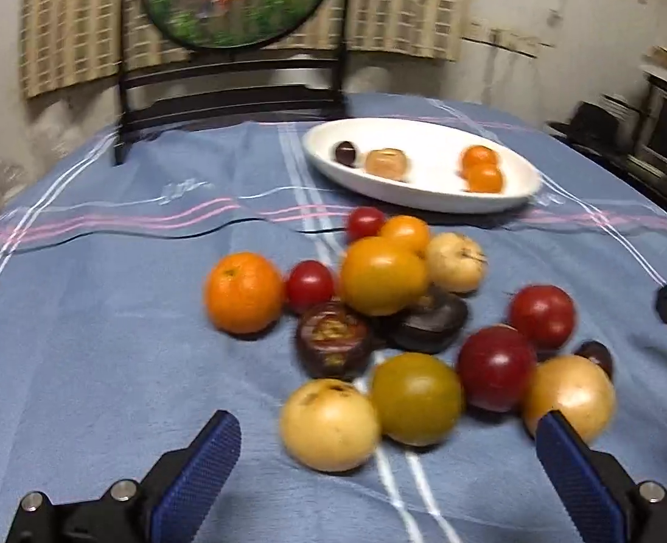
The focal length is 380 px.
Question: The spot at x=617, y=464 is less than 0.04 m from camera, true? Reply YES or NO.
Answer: NO

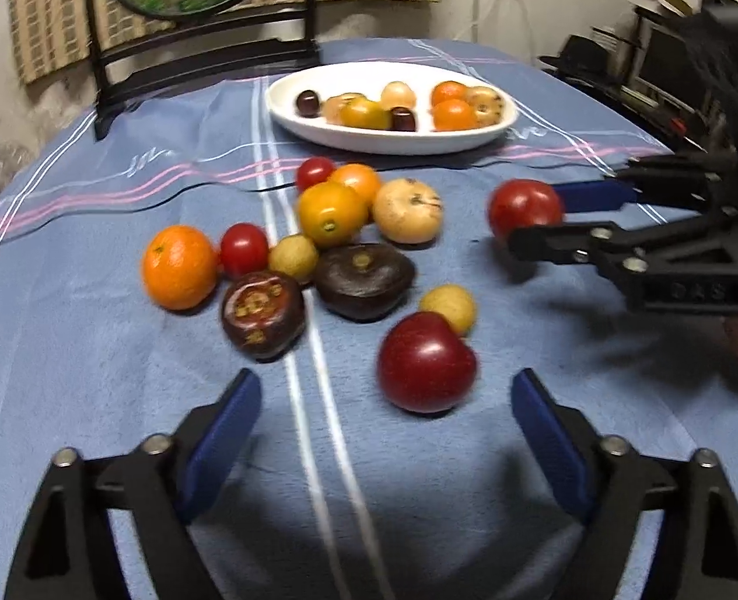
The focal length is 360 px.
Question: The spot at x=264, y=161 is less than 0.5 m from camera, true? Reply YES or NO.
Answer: YES

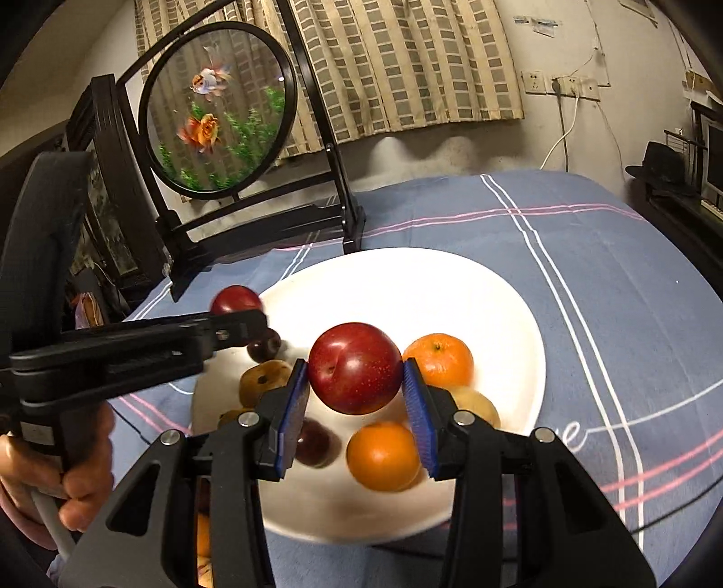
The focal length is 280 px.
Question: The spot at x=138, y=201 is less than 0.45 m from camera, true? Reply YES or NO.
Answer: NO

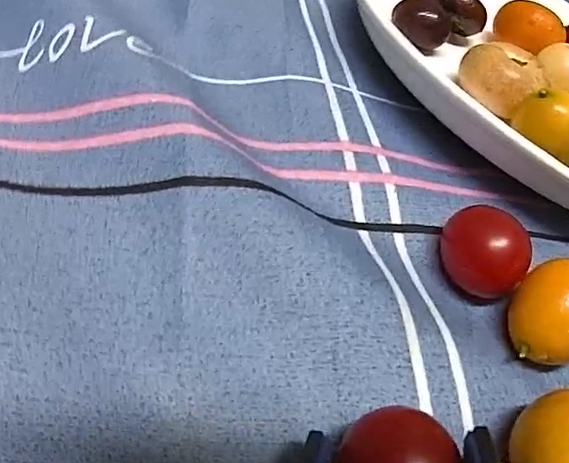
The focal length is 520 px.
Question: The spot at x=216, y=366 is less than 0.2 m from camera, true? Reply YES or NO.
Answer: YES

